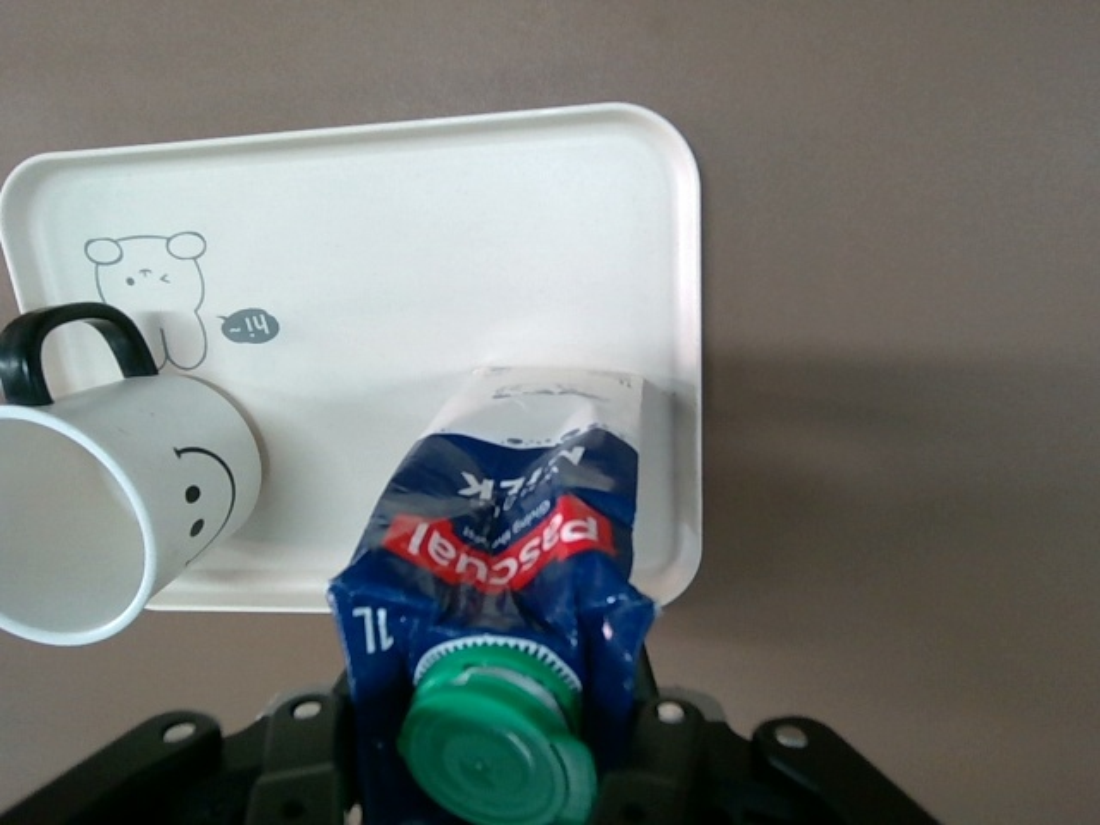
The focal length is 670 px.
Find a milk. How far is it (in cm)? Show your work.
Pixel: (501, 569)
Endpoints: (330, 594), (653, 599)
Size in pixels = sqrt((653 - 330)**2 + (599 - 594)**2) = 323 px
Actual size ~ 5.6 cm
Depth = focal length * actual size / size in pixels = 670 * 5.6 / 323 = 11.6 cm
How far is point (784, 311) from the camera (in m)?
0.277
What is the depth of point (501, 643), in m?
0.112
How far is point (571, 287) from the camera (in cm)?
28.2
